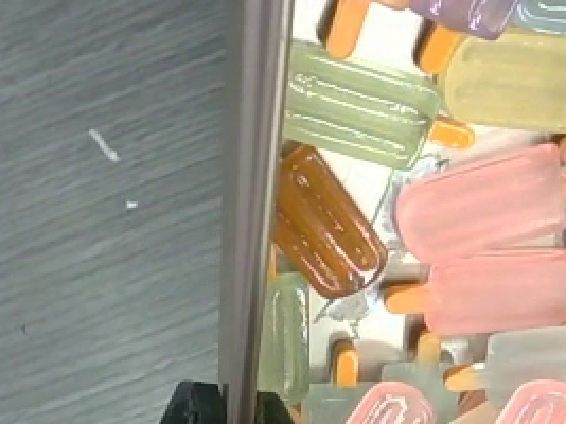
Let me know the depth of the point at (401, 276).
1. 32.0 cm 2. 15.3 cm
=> 2. 15.3 cm
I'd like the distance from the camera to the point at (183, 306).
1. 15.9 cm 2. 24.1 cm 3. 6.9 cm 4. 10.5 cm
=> 2. 24.1 cm
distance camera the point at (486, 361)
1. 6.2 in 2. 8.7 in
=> 1. 6.2 in
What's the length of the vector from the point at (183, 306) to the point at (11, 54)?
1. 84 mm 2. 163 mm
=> 1. 84 mm
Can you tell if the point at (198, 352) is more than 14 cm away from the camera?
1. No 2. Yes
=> 2. Yes
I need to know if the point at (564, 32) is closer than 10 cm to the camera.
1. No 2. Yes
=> 1. No
